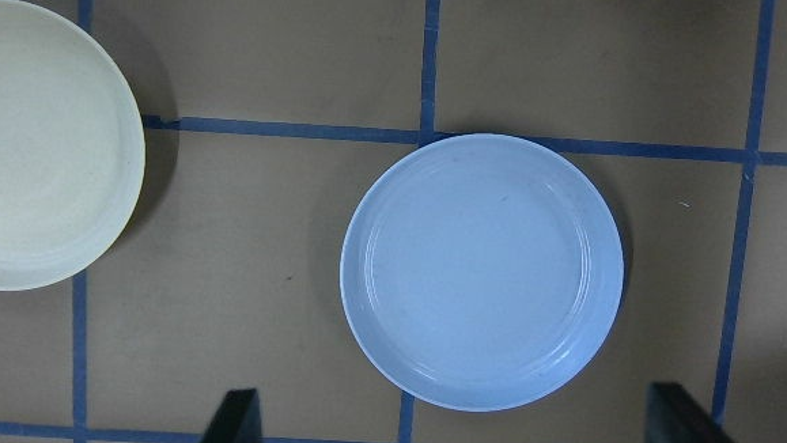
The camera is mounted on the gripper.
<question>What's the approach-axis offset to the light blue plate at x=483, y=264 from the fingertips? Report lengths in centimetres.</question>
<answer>30.5cm</answer>
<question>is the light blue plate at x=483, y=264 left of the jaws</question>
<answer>no</answer>
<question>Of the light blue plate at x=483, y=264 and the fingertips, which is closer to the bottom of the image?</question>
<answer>the fingertips</answer>
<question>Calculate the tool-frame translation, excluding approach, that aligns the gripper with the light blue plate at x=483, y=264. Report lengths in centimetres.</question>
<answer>right 4.7cm; down 3.8cm</answer>
